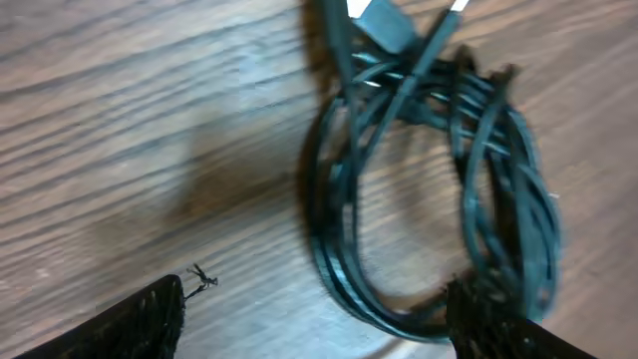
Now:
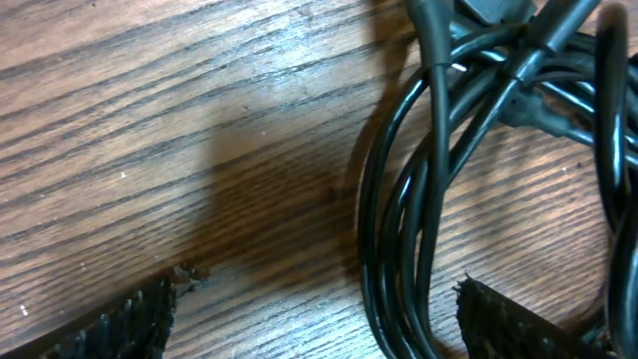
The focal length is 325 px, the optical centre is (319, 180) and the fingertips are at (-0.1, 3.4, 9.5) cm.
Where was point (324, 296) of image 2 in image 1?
[281, 255]
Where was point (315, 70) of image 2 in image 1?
[270, 85]
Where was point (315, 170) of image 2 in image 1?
[272, 158]
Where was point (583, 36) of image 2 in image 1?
[442, 63]
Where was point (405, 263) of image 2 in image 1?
[339, 230]
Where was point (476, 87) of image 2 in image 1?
[376, 102]
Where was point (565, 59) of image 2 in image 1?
[434, 79]
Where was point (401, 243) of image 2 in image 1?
[335, 214]
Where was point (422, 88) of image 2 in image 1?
[343, 102]
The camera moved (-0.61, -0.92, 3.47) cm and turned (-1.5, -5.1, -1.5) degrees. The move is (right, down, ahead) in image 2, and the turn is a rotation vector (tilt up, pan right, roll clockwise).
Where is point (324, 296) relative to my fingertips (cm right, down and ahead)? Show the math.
Same point in image 1: (281, 255)
Lens distortion: small
Without the rotation = (281, 255) rotated by (1.5, 5.1, 1.5) degrees = (308, 245)
Disparity in y = 245 - 296 = -51 px
Pixels from centre = 245 - 180 = 65 px
Depth = (focal length * move down - pixels from centre * move ahead) / disparity = (325 * (-0.92) - 65 * 3.47) / (-51) = (-299 - 225.55) / (-51) = -524.55 / (-51) = 10.3 cm
Right of the camera = (x - centre x) * depth / focal length = (324 - 319) * 10.3 / 325 = 0.2 cm
Down from the camera = (y - centre y) * depth / focal length = (296 - 180) * 10.3 / 325 = 3.7 cm
From the fingertips = (right, down, depth) - fingertips = (0.2, 3.7, 10.3) - (-0.1, 3.4, 9.5) = (0.3, 0.3, 0.8) cm
Would the fingertips close on that exact spot? maybe
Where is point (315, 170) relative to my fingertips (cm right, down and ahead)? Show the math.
Same point in image 1: (272, 158)
Lens distortion: small
Without the rotation = (272, 158) rotated by (1.5, 5.1, 1.5) degrees = (302, 149)
Disparity in y = 149 - 170 = -21 px
Pixels from centre = 149 - 180 = -31 px
Depth = (focal length * move down - pixels from centre * move ahead) / disparity = (325 * (-0.92) - (-31) * 3.47) / (-21) = (-299 - (-107.57)) / (-21) = -191.43 / (-21) = 9.1 cm
Right of the camera = (x - centre x) * depth / focal length = (315 - 319) * 9.1 / 325 = -0.1 cm
Down from the camera = (y - centre y) * depth / focal length = (170 - 180) * 9.1 / 325 = -0.3 cm
From the fingertips = (right, down, depth) - fingertips = (-0.1, -0.3, 9.1) - (-0.1, 3.4, 9.5) = (0.0, -3.7, -0.4) cm
Would the fingertips close on that exact spot? no
